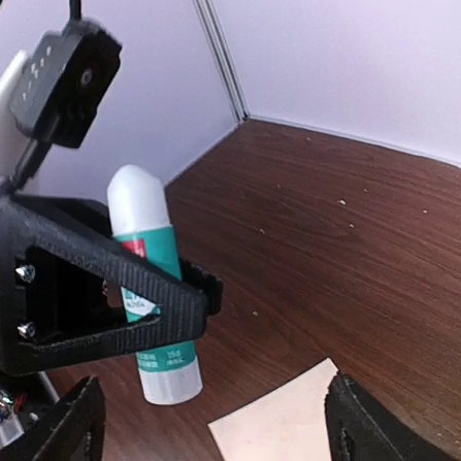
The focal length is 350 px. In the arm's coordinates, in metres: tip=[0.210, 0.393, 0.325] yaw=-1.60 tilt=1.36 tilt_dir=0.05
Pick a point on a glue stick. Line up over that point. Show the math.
Glue stick: at (162, 247)
Where the gripper would land: below the picture
Error right in the picture: about -0.009 m
Error up in the picture: about 0.047 m
Picture right, in the arm's axes = (cos(yaw), sin(yaw)) = (cos(-1.60), sin(-1.60)) = (-0.029, -1.000)
Picture up, in the arm's axes = (-sin(yaw), cos(yaw)) = (1.000, -0.029)
Move = error right * picture right + error up * picture up = -0.009 * (-0.029, -1.000) + 0.047 * (1.000, -0.029) = (0.047, 0.008) m
Target = tip + move = (0.210, 0.393) + (0.047, 0.008) = (0.257, 0.401) m
Length of the move = sqrt(0.047^2 + 0.008^2) = 0.048 m
Lined up before moving (within 0.02 m)? 0.048 >= 0.02, so no
